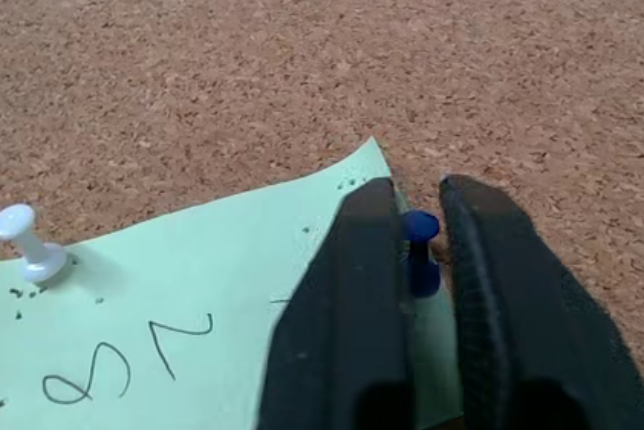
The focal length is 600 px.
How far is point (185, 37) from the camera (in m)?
0.15
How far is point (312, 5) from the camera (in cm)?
15.6
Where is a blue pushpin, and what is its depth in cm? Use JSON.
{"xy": [418, 236], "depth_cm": 9.4}
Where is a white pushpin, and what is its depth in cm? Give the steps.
Pixel: (25, 239)
Edges: (3, 210), (55, 276)
Span in pixels = √((55 − 3)² + (276 − 210)²) = 84 px
Real span ≈ 1.4 cm
Distance = focal length × real span ÷ span in pixels = 600 × 1.4 ÷ 84 = 10.0 cm
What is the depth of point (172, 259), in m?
0.10
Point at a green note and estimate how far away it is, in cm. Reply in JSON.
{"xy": [184, 357], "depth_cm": 9.2}
